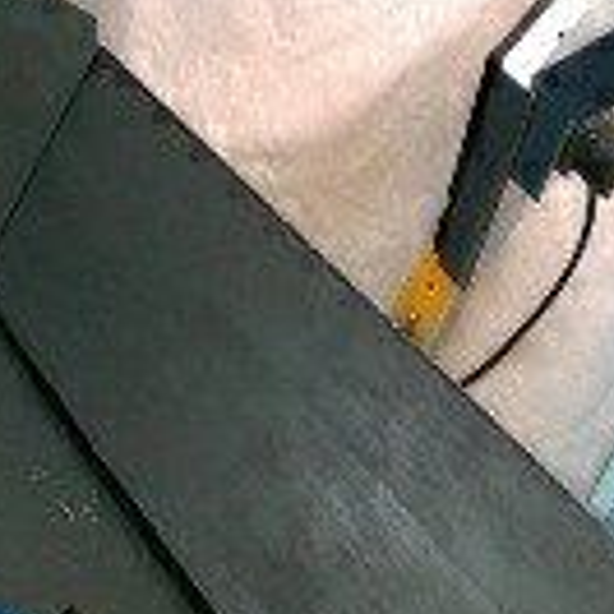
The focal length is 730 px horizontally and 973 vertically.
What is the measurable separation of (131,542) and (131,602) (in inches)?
1.62

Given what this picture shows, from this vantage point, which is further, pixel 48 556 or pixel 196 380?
pixel 196 380

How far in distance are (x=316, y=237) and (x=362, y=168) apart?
0.061m

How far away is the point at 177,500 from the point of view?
0.459 meters

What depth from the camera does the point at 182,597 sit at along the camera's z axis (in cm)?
43.9

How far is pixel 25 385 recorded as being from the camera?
1.606 ft

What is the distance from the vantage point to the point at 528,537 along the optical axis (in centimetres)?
46.7

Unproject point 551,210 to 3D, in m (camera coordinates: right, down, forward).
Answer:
(0.195, -0.059, 0.593)

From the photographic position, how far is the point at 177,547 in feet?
1.462

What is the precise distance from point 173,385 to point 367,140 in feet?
0.811

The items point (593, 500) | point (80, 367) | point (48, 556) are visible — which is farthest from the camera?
point (593, 500)

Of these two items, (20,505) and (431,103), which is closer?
(20,505)

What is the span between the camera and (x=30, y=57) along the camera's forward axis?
0.584 metres

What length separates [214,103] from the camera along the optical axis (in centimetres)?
69.2

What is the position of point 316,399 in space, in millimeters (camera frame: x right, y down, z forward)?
(5, 46, 500)

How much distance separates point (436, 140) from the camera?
0.616 m

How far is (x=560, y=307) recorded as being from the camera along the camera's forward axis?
1.908 feet

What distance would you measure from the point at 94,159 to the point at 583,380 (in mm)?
409

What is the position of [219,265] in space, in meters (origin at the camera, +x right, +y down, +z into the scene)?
(-0.067, -0.024, 0.545)

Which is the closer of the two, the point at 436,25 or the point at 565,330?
the point at 565,330

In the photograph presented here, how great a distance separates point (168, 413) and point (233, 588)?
0.099m

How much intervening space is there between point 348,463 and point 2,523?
212mm

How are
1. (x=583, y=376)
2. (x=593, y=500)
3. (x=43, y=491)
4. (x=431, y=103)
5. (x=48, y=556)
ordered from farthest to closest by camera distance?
(x=431, y=103), (x=583, y=376), (x=593, y=500), (x=43, y=491), (x=48, y=556)
